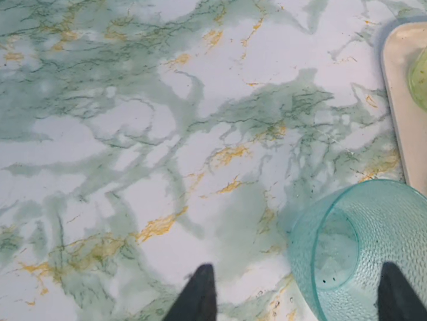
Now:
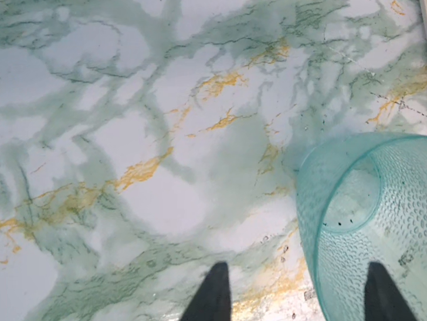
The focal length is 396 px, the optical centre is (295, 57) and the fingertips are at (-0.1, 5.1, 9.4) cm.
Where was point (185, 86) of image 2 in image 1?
[202, 155]
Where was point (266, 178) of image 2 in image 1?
[263, 237]
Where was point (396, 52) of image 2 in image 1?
[370, 136]
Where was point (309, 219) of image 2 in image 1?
[299, 266]
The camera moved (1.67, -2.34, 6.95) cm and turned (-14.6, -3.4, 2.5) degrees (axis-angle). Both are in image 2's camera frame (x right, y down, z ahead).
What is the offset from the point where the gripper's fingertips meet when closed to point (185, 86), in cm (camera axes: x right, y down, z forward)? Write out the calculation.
Same point in image 1: (202, 155)
Lens distortion: small
Corrected for the turn = (202, 155) rotated by (14.6, 3.4, -2.5) degrees = (231, 55)
Disparity in x = 231 - 185 = 46 px
Pixels from centre = 231 - 295 = -64 px
Depth = (focal length * move right - pixels from centre * move ahead) / disparity = (396 * 1.67 - (-64) * 6.95) / 46 = (661.32 - (-444.8)) / 46 = 1106.12 / 46 = 24.0 cm
Right of the camera = (x - centre x) * depth / focal length = (185 - 295) * 24.0 / 396 = -6.7 cm
Down from the camera = (y - centre y) * depth / focal length = (86 - 57) * 24.0 / 396 = 1.8 cm
From the fingertips = (right, down, depth) - fingertips = (-6.7, 1.8, 24.0) - (-0.1, 5.1, 9.4) = (-6.6, -3.3, 14.6) cm
Between the fingers? no
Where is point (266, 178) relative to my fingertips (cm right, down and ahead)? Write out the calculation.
Same point in image 1: (263, 237)
Lens distortion: small, but non-square pixels can throw off triangulation
Depth by eye ~ 24.9 cm
Right of the camera ~ -1.8 cm
Down from the camera ~ 7.2 cm
From the fingertips = (right, down, depth) - fingertips = (-1.8, 7.2, 24.9) - (-0.1, 5.1, 9.4) = (-1.7, 2.1, 15.5) cm
Between the fingers? no
